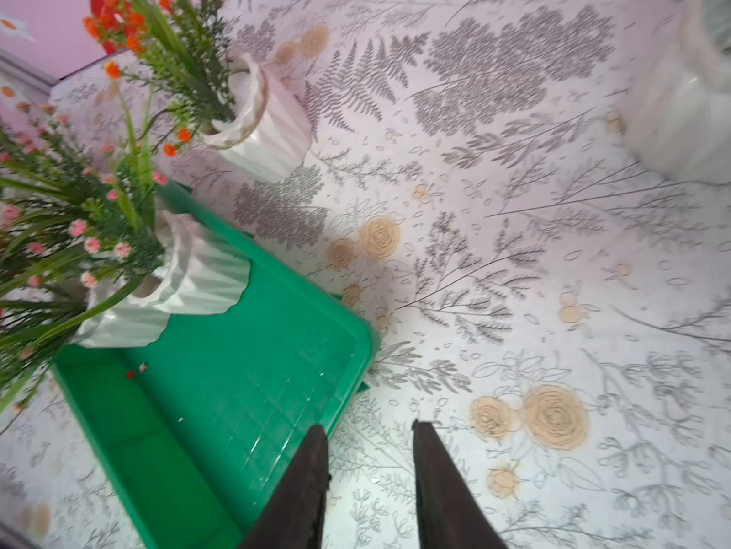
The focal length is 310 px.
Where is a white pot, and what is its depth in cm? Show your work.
Pixel: (265, 142)
Endpoints: (231, 161), (285, 88)
Apparent size = √((285 - 231)² + (161 - 88)²) = 91 px
True size ≈ 8.2 cm
Distance = focal length × true size / apparent size = 310 × 8.2 / 91 = 27.9 cm
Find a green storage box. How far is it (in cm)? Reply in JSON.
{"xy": [195, 431], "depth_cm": 32.9}
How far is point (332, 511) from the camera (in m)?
0.259
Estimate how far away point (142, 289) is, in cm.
27.4
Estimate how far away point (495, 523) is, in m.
0.215
